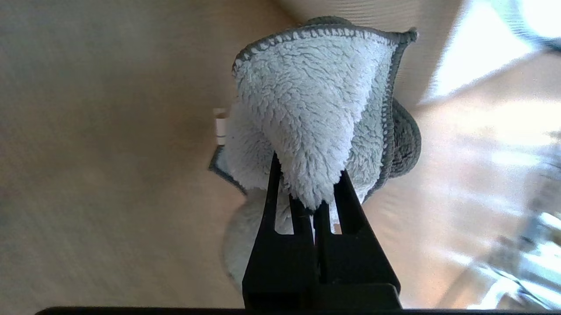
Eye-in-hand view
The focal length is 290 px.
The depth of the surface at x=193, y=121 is nine inches.
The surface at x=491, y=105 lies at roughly twenty-three inches from the camera.
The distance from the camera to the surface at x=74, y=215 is eight inches.
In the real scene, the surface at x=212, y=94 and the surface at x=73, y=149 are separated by four inches, point to point.
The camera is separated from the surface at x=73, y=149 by eight inches.
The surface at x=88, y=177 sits eight inches from the camera.
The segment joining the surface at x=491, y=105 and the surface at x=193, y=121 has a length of twenty-five inches.
